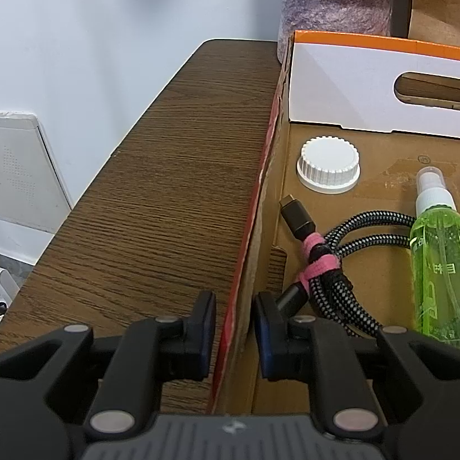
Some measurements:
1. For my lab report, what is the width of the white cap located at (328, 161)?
Just about 3.9 centimetres.
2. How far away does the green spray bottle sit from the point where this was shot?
15.8 centimetres.
